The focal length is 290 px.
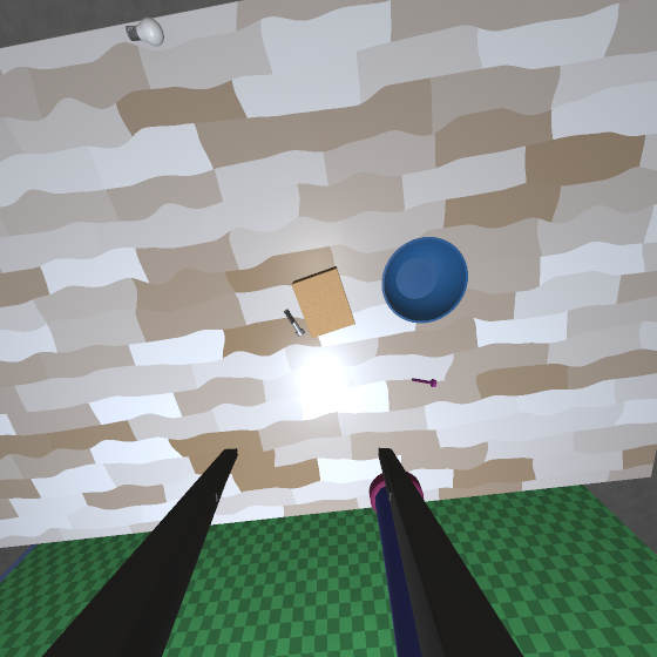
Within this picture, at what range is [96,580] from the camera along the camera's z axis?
616 millimetres

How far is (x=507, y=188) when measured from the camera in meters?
0.365

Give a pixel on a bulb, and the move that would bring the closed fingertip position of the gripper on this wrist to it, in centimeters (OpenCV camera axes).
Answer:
[147, 32], offset (-18.2, -37.2, 16.9)

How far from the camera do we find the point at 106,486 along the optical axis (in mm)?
504

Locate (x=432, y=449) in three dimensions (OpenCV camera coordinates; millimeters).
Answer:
(172, 201, 478)

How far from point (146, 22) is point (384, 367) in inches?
19.22

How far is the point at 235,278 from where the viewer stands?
40.0cm

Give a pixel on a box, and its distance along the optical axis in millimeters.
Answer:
(323, 302), 370 millimeters

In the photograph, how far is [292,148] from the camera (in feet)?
1.163

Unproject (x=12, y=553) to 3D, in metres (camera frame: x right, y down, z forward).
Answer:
(-1.647, 1.171, 1.504)

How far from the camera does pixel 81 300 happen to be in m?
0.411

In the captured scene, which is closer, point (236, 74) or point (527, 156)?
point (236, 74)

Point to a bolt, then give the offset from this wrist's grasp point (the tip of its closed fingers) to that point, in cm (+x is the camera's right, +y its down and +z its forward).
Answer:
(295, 324), offset (-3.7, -6.4, 27.1)

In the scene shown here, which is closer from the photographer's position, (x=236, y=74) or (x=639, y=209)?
(x=236, y=74)

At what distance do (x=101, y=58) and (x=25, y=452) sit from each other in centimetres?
59.5

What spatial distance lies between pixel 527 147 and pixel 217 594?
887 millimetres

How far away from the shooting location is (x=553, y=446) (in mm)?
475

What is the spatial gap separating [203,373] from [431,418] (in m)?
0.363

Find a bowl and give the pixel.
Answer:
[425, 279]

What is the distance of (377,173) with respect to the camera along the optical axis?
1.186 ft
